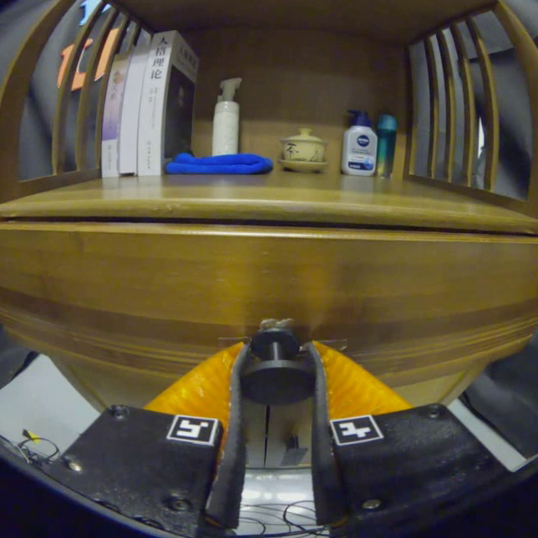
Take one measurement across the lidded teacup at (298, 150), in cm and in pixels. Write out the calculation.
True span: about 6.9 cm
Endpoints: (281, 150), (325, 150)
Span in the image = 325 - 281 = 44 px
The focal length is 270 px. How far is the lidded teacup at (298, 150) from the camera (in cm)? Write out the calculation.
Distance = focal length * true span / span in the image = 270 * 6.9 / 44 = 42.3 cm
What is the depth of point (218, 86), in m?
0.41
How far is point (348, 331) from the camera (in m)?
0.15
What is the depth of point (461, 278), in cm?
14.2
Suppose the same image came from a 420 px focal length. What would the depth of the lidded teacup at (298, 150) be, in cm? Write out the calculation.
Distance = focal length * true span / span in the image = 420 * 6.9 / 44 = 65.9 cm
